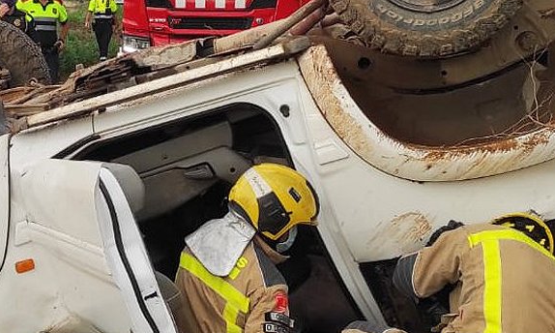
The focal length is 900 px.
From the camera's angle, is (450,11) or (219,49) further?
(219,49)

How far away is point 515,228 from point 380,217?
474mm

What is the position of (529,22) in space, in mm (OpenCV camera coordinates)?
(969, -553, 3517)

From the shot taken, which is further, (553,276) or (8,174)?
(8,174)

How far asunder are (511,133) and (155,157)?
1.30 meters

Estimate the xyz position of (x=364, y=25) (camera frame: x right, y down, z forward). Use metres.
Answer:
(0.29, -0.47, 3.05)

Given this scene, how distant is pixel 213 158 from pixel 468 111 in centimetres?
106

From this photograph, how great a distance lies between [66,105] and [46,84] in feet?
4.78

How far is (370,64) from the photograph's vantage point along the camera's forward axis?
3.65 m

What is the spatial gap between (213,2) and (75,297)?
6.60 meters

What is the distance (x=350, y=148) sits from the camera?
3.05 metres

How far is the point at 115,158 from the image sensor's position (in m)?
3.45

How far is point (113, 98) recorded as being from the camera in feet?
10.4

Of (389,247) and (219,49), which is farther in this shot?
(219,49)

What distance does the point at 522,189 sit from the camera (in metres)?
3.10

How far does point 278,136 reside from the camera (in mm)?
3298

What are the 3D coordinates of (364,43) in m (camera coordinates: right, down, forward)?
(0.29, -0.42, 3.09)

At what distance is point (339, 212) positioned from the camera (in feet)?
10.1

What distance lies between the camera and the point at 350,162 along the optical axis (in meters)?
3.06

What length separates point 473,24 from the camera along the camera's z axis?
302 centimetres

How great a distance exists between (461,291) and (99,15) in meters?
13.3
